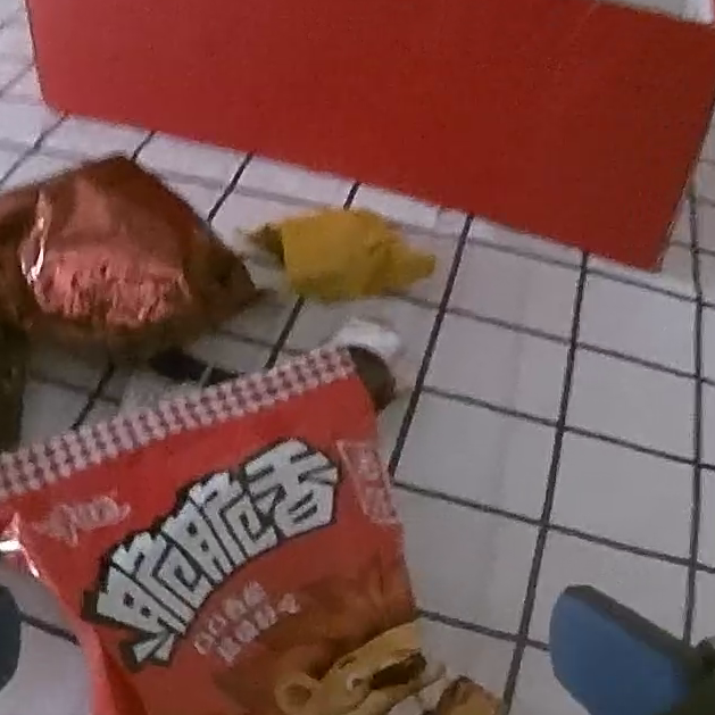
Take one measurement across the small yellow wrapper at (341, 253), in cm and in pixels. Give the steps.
Physical size ≈ 3.4 cm
Edge pixels: (335, 206), (348, 301)
Apparent size = √((348 - 335)² + (301 - 206)²) = 96 px
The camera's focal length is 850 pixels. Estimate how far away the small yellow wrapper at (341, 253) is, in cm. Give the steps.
Distance = focal length × physical size / apparent size = 850 × 3.4 / 96 = 30.1 cm
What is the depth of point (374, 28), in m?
0.272
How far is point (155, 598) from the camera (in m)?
0.171
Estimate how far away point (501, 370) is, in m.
0.273
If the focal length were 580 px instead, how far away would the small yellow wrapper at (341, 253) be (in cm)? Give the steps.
Distance = focal length × physical size / apparent size = 580 × 3.4 / 96 = 20.5 cm
